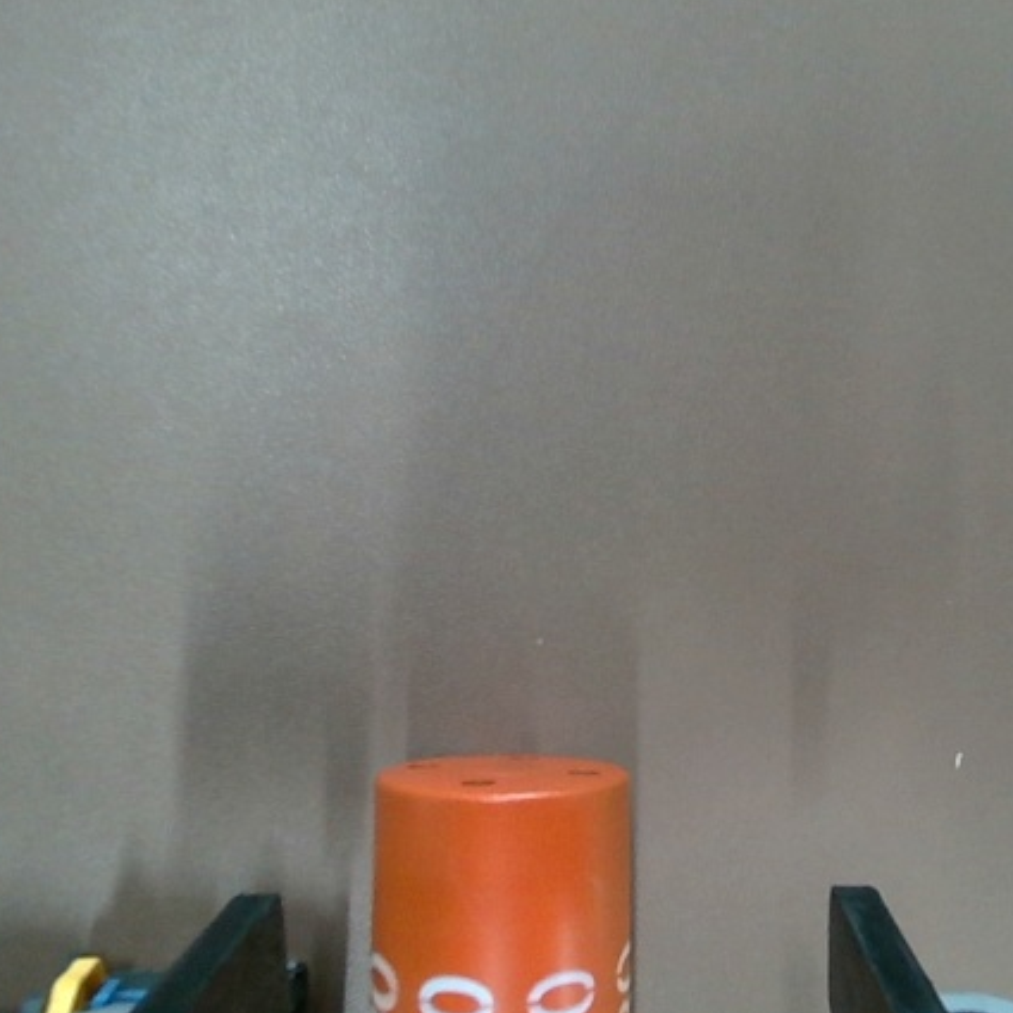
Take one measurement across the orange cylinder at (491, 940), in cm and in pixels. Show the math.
Actual span ≈ 4.5 cm
Endpoints: (373, 940), (630, 940)
Apparent span = 630 - 373 = 257 px
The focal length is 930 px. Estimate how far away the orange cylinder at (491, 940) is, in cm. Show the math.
Distance = focal length * actual span / apparent span = 930 * 4.5 / 257 = 16.3 cm
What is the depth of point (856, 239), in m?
0.212
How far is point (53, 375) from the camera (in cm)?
17.7
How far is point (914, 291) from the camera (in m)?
0.214
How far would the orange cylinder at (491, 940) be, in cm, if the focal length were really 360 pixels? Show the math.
Distance = focal length * actual span / apparent span = 360 * 4.5 / 257 = 6.3 cm
